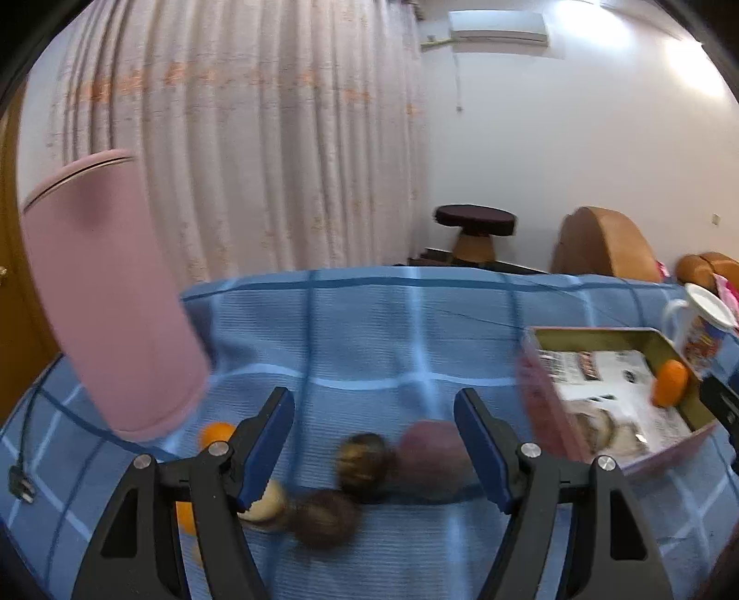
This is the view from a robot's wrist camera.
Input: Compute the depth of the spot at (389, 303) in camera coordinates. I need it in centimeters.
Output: around 27 cm
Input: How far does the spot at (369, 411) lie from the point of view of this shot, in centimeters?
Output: around 22 cm
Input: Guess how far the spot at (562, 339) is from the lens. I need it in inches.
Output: around 9 in
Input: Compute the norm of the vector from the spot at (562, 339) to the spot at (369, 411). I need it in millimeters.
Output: around 194 mm
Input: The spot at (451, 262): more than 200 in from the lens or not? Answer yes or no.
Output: no
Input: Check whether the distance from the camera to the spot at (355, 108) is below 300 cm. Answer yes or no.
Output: yes
